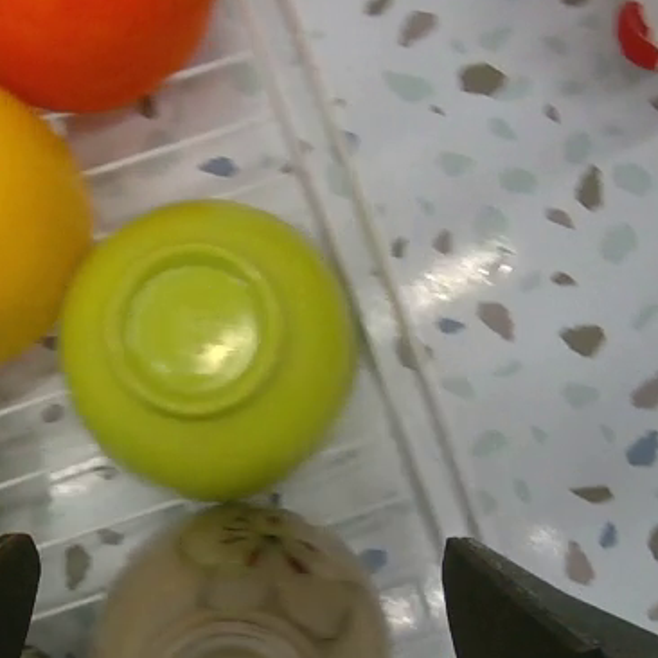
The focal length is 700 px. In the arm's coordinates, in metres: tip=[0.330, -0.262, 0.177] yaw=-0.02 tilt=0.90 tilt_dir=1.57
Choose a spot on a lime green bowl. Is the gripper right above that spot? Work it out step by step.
Lime green bowl: pixel (207, 344)
Where the gripper would land: (255, 524)
Offset right in the image ≈ -0.013 m
Offset up in the image ≈ 0.056 m
Image right, in the arm's axes = (cos(yaw), sin(yaw)) = (cos(-0.02), sin(-0.02)) = (1.000, -0.020)
Image up, in the arm's axes = (-sin(yaw), cos(yaw)) = (0.020, 1.000)
Move = offset right × image right + offset up × image up = -0.013 × (1.000, -0.020) + 0.056 × (0.020, 1.000) = (-0.012, 0.056) m
Goal = tip + move = (0.330, -0.262) + (-0.012, 0.056) = (0.318, -0.206) m
Length of the move = √((-0.012)² + 0.056²) = 0.057 m
Lined up (within 0.02 m)? 0.057 ≥ 0.02, so no
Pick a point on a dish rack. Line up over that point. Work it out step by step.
Dish rack: pixel (240, 124)
Where the gripper would land: (255, 524)
Offset right in the image ≈ -0.012 m
Offset up in the image ≈ 0.176 m
Image right, in the arm's axes = (cos(yaw), sin(yaw)) = (cos(-0.02), sin(-0.02)) = (1.000, -0.020)
Image up, in the arm's axes = (-sin(yaw), cos(yaw)) = (0.020, 1.000)
Move = offset right × image right + offset up × image up = -0.012 × (1.000, -0.020) + 0.176 × (0.020, 1.000) = (-0.008, 0.176) m
Goal = tip + move = (0.330, -0.262) + (-0.008, 0.176) = (0.322, -0.086) m
Length of the move = √((-0.008)² + 0.176²) = 0.176 m
Lined up already (within 0.02 m)? 0.176 ≥ 0.02, so no
